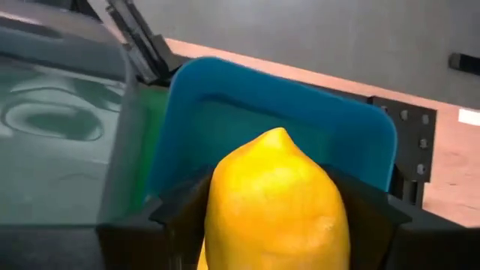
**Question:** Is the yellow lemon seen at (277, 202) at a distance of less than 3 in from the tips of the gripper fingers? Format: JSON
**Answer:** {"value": true}

